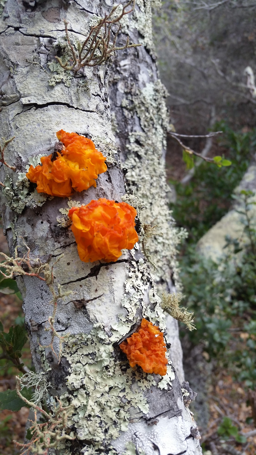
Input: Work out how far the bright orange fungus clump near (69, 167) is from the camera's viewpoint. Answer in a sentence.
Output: The depth is 267 mm.
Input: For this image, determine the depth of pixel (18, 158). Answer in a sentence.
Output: Pixel (18, 158) sits about 291 mm away.
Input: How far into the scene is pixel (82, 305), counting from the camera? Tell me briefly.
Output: 265 mm or so.
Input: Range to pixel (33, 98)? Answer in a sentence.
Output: I'd estimate 297 mm.
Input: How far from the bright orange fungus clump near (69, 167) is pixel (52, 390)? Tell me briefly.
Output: Around 155 mm.
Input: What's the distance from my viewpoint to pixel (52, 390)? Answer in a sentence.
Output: I'd say 267 mm.
